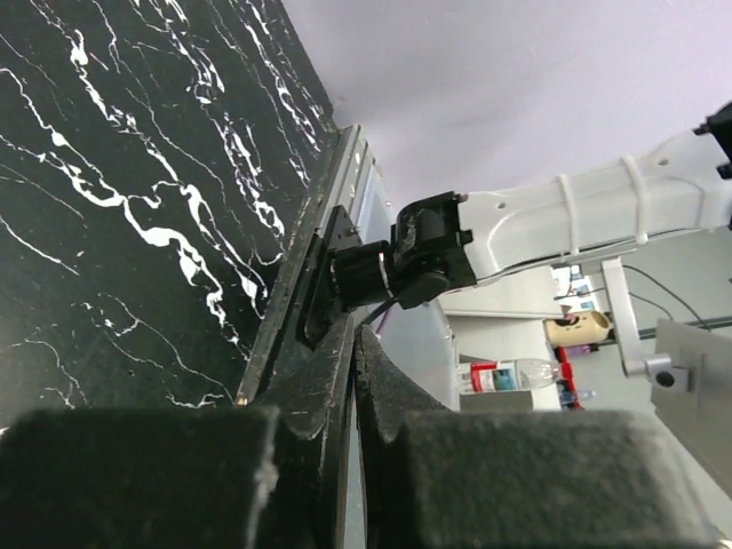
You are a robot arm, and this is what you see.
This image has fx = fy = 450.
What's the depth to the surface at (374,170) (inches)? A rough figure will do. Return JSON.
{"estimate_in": 27}

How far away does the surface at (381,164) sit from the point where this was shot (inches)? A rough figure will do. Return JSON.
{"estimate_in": 27}

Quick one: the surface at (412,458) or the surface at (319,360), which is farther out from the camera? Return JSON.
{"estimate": "surface at (319,360)"}

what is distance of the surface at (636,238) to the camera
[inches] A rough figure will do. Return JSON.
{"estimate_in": 14}

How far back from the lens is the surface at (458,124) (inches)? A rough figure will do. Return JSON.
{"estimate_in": 25}

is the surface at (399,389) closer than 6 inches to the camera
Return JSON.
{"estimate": true}

